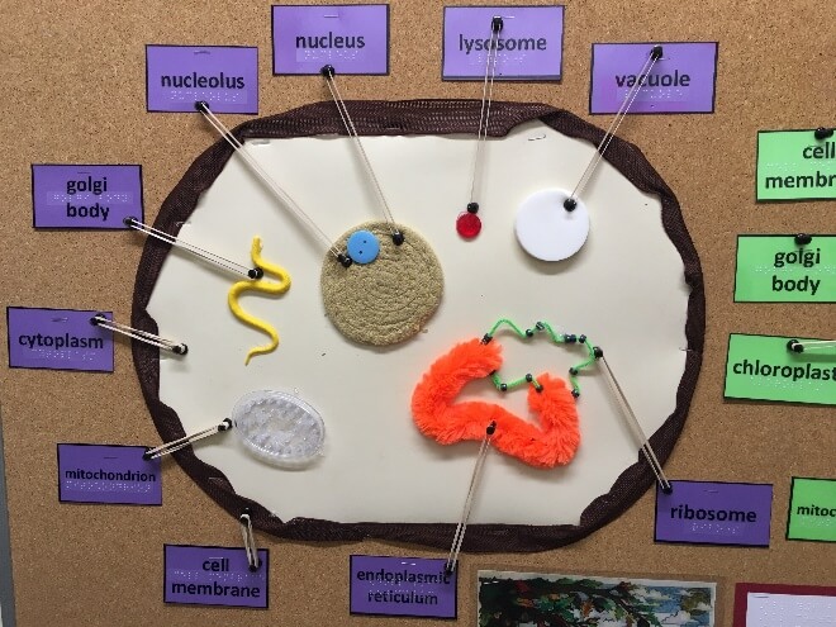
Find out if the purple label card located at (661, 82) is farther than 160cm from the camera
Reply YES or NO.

NO.

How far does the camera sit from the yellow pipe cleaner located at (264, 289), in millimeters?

Approx. 713mm.

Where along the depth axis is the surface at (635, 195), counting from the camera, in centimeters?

Approx. 68.8cm.

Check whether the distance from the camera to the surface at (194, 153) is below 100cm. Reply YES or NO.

YES.

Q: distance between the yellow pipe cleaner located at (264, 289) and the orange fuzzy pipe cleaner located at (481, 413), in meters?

Approx. 0.209m.

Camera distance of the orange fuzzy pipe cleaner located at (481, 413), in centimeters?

Approx. 70.6cm.

